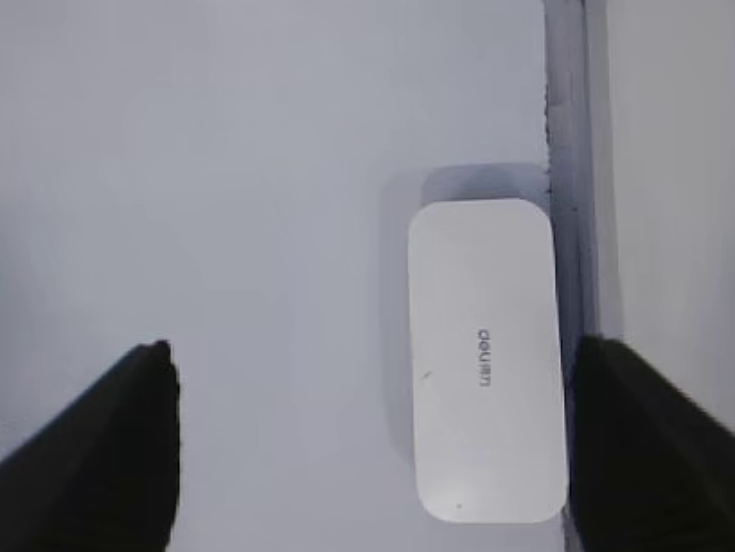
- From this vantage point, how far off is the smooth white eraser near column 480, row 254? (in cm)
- 36.9 cm
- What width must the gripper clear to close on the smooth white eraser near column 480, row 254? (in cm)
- 6.0 cm
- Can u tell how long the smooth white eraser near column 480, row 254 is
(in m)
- 0.130 m
